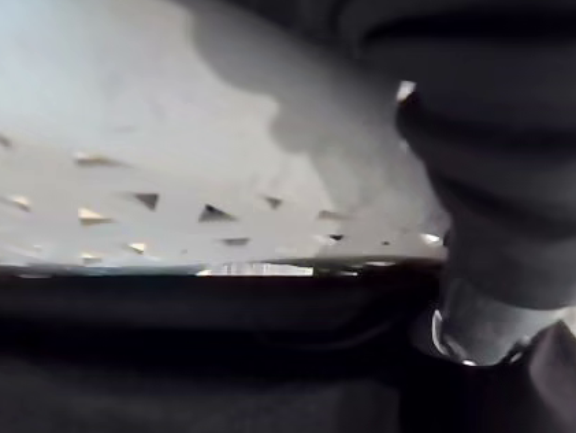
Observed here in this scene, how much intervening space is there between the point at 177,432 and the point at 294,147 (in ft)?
0.408

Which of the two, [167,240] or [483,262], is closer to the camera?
[483,262]

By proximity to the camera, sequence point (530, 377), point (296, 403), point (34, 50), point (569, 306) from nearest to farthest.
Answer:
point (34, 50)
point (569, 306)
point (530, 377)
point (296, 403)

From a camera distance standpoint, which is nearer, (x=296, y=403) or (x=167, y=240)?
(x=167, y=240)

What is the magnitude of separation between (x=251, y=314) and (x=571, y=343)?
0.100 meters

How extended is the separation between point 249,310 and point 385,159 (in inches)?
2.79

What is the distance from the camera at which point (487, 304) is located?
3.39 inches

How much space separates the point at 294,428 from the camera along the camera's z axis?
5.78 inches

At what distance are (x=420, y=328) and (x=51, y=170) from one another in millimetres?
96

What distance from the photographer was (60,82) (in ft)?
0.204

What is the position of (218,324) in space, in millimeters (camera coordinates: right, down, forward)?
(-22, 35, 132)

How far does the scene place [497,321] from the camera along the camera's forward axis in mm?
90

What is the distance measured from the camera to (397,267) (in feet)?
0.380

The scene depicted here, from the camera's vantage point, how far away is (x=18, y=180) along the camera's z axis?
0.080 metres

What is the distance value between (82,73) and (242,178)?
0.028 metres

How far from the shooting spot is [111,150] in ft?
0.231

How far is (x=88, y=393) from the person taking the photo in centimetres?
15.4

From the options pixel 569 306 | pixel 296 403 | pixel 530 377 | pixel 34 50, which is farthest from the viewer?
pixel 296 403

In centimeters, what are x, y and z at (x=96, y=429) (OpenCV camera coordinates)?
(-7.1, 8.0, 15.4)

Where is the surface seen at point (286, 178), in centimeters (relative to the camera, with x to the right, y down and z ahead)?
(0.0, -0.7, 8.0)

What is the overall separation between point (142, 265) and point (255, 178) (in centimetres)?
5.9

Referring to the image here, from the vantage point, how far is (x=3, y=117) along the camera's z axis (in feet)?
0.212

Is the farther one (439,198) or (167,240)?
(167,240)
